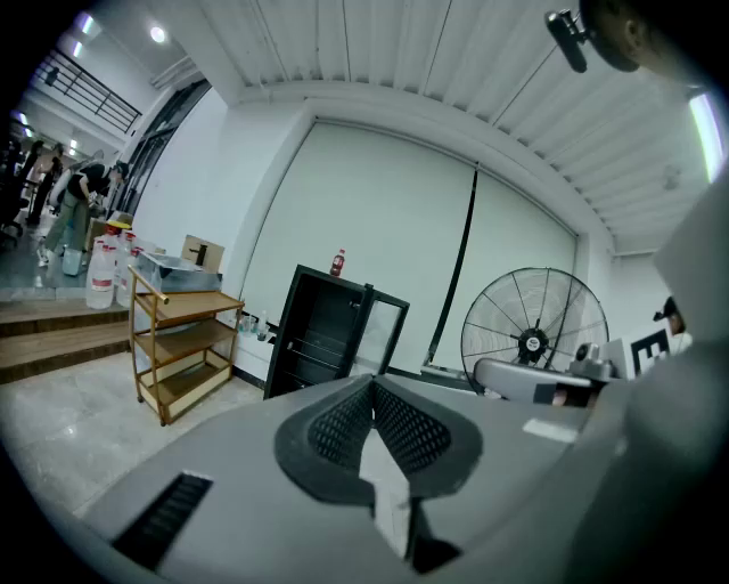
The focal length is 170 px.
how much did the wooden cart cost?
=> can't tell from the photo
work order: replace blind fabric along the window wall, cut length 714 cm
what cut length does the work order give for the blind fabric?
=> the work order gives a cut length of 714 cm.
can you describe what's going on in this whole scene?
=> it's a wide fisheye view of a white room with a ribbed ceiling and pale blinds, with a grey gripper in the foreground. there's a wooden three-tier cart, a black cabinet with its glass door open and a bottle on top, and a big round fan. off to the left, a few people are standing in another area up a couple of wooden steps.
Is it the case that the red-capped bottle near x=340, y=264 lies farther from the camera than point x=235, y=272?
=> no
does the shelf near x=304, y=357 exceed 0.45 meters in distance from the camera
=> yes
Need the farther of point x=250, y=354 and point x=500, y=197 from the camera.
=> point x=500, y=197
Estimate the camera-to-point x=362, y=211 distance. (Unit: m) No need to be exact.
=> about 1.3 meters
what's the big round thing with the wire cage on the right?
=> a large fan
